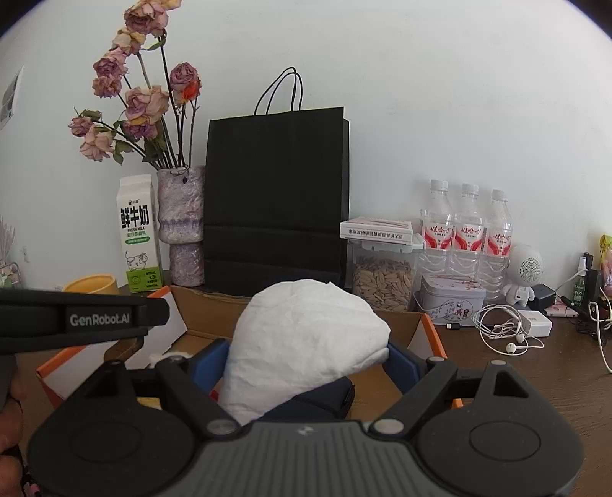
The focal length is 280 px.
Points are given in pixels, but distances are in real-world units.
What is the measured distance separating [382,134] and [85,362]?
56.4cm

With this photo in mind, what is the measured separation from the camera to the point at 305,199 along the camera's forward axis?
434 mm

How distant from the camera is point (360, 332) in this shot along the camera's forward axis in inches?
4.77

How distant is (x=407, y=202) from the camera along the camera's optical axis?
0.50 m

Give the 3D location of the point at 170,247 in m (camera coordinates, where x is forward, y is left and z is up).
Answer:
(0.536, 0.280, 0.059)

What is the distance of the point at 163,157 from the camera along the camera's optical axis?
46.8cm

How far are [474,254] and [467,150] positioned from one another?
0.20m

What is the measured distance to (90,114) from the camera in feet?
1.36

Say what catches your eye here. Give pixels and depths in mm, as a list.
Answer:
- dark pouch (318, 401): 211 mm
- brown table (536, 379): 260 mm

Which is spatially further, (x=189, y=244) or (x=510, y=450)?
(x=189, y=244)

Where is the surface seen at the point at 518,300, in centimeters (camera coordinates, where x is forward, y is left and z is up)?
(44.3, -41.4, -4.7)

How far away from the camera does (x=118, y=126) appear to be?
429mm

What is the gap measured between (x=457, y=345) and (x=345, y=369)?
32.1cm

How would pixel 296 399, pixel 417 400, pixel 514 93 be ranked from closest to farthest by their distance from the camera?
1. pixel 417 400
2. pixel 296 399
3. pixel 514 93

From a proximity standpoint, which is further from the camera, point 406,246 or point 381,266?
point 381,266

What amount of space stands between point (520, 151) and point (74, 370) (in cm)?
75.3

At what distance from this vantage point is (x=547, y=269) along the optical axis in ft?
1.49

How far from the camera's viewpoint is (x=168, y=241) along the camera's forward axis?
19.84 inches
